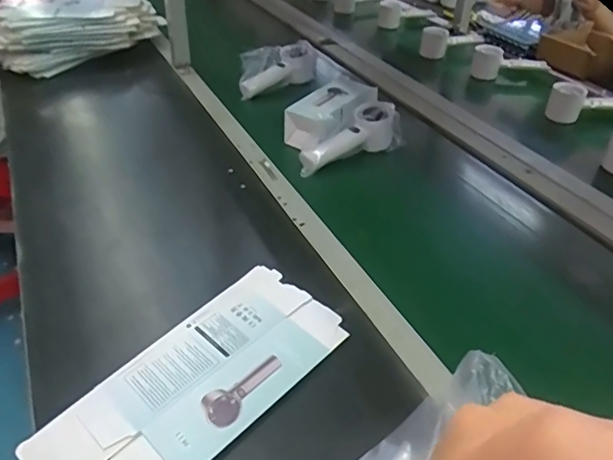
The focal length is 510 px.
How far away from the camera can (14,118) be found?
3.083 feet

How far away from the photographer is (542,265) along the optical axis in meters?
0.65

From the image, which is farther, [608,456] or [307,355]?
[307,355]

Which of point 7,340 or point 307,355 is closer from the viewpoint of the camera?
point 307,355

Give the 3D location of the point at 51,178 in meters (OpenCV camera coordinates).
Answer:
(-0.331, -0.068, 0.669)

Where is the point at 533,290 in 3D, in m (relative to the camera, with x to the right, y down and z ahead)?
(0.293, 0.078, 0.653)

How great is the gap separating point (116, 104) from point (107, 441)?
615mm

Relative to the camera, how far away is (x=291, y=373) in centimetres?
45.1

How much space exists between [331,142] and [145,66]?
45.8cm

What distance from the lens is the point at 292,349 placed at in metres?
0.47

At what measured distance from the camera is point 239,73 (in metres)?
0.89

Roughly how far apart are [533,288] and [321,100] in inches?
15.74

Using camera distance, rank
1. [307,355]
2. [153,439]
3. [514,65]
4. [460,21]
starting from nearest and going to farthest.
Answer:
1. [153,439]
2. [307,355]
3. [514,65]
4. [460,21]

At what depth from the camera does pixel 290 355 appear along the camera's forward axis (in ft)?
1.52

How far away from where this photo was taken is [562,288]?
63.9 cm

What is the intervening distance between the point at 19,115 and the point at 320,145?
58.5 centimetres

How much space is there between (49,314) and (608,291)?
0.64 m

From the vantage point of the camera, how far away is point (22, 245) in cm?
58.2

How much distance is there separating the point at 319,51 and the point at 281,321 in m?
0.61

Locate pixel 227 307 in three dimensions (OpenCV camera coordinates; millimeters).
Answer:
(-78, 76, 506)

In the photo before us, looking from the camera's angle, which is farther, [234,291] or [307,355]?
[234,291]

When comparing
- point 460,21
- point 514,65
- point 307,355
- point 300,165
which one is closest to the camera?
point 307,355

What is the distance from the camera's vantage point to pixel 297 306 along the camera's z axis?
50.8 cm
